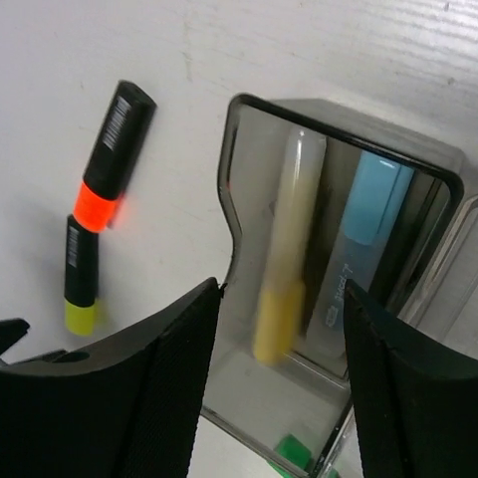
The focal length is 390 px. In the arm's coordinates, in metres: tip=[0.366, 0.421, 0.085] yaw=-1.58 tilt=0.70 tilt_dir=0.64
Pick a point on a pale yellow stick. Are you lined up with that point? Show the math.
Pale yellow stick: pixel (287, 248)
Going straight down, the gripper lands at: (328, 250)
Error right in the image ≈ -0.021 m
Error up in the image ≈ -0.001 m
Image right, in the arm's axes = (cos(yaw), sin(yaw)) = (cos(-1.58), sin(-1.58)) = (-0.009, -1.000)
Image up, in the arm's axes = (-sin(yaw), cos(yaw)) = (1.000, -0.009)
Move = error right × image right + error up × image up = -0.021 × (-0.009, -1.000) + (-0.001) × (1.000, -0.009) = (-0.001, 0.021) m
New position = tip + move = (0.366, 0.421) + (-0.001, 0.021) = (0.365, 0.442) m
Distance to move = √((-0.001)² + 0.021²) = 0.021 m
Lined up (within 0.02 m)? 0.021 ≥ 0.02, so no
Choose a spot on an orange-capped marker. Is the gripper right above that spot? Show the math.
Orange-capped marker: pixel (113, 159)
Going straight down, the gripper lands at: (328, 250)
Error right in the image ≈ -0.142 m
Error up in the image ≈ 0.034 m
Image right, in the arm's axes = (cos(yaw), sin(yaw)) = (cos(-1.58), sin(-1.58)) = (-0.009, -1.000)
Image up, in the arm's axes = (-sin(yaw), cos(yaw)) = (1.000, -0.009)
Move = error right × image right + error up × image up = -0.142 × (-0.009, -1.000) + 0.034 × (1.000, -0.009) = (0.035, 0.142) m
New position = tip + move = (0.366, 0.421) + (0.035, 0.142) = (0.401, 0.563) m
Distance to move = √(0.035² + 0.142²) = 0.146 m
Lined up (within 0.02 m)? 0.146 ≥ 0.02, so no
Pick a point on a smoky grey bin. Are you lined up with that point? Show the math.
Smoky grey bin: pixel (226, 179)
Going straight down, the gripper lands at: (328, 250)
Error right in the image ≈ -0.022 m
Error up in the image ≈ 0.040 m
Image right, in the arm's axes = (cos(yaw), sin(yaw)) = (cos(-1.58), sin(-1.58)) = (-0.009, -1.000)
Image up, in the arm's axes = (-sin(yaw), cos(yaw)) = (1.000, -0.009)
Move = error right × image right + error up × image up = -0.022 × (-0.009, -1.000) + 0.040 × (1.000, -0.009) = (0.040, 0.022) m
New position = tip + move = (0.366, 0.421) + (0.040, 0.022) = (0.406, 0.443) m
Distance to move = √(0.040² + 0.022²) = 0.046 m
Lined up (within 0.02 m)? 0.046 ≥ 0.02, so no
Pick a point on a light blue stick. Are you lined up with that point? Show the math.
Light blue stick: pixel (372, 229)
Going straight down, the gripper lands at: (328, 250)
Error right in the image ≈ 0.022 m
Error up in the image ≈ 0.015 m
Image right, in the arm's axes = (cos(yaw), sin(yaw)) = (cos(-1.58), sin(-1.58)) = (-0.009, -1.000)
Image up, in the arm's axes = (-sin(yaw), cos(yaw)) = (1.000, -0.009)
Move = error right × image right + error up × image up = 0.022 × (-0.009, -1.000) + 0.015 × (1.000, -0.009) = (0.015, -0.022) m
New position = tip + move = (0.366, 0.421) + (0.015, -0.022) = (0.381, 0.399) m
Distance to move = √(0.015² + (-0.022)²) = 0.027 m
Lined up (within 0.02 m)? 0.027 ≥ 0.02, so no
